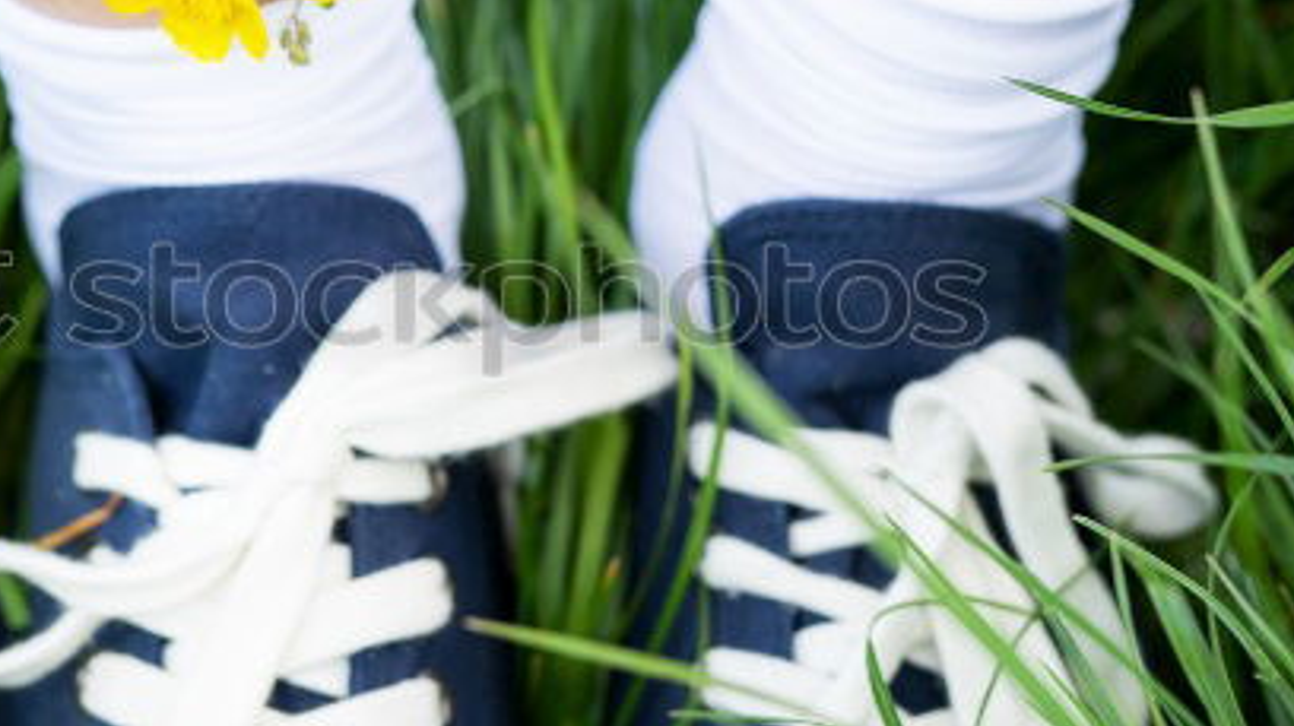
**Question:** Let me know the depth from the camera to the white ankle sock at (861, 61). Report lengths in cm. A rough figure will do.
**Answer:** Around 55cm

